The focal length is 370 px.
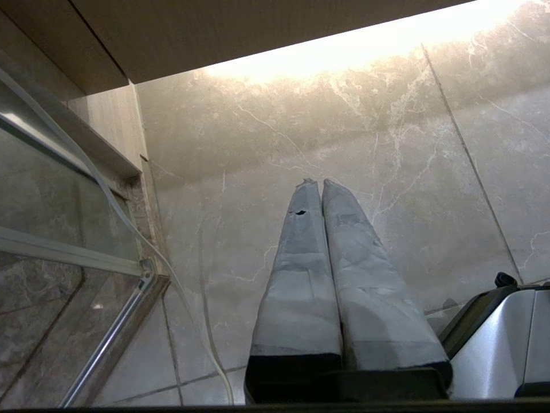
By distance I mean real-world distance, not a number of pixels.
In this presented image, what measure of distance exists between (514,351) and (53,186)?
0.508 meters

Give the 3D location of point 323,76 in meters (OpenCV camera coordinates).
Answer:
(0.096, -0.252, 0.727)

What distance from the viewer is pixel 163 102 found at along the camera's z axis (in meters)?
0.730

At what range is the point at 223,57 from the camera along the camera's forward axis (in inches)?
19.28

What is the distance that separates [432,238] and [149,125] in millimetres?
557

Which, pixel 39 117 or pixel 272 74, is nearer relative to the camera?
pixel 39 117

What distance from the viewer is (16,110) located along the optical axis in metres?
0.378

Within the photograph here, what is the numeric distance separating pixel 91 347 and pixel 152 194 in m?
0.259

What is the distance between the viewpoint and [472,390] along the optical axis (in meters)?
0.346

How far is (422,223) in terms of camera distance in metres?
0.639

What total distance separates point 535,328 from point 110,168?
58.4 cm

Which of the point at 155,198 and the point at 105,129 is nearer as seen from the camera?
the point at 105,129

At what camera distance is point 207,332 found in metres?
0.606

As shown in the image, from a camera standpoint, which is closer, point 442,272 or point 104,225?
point 104,225

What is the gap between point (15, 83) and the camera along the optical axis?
362 millimetres

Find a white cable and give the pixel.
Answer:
(108,194)

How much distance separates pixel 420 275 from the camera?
61.5cm

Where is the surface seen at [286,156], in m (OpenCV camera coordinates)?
(0.021, -0.090, 0.686)
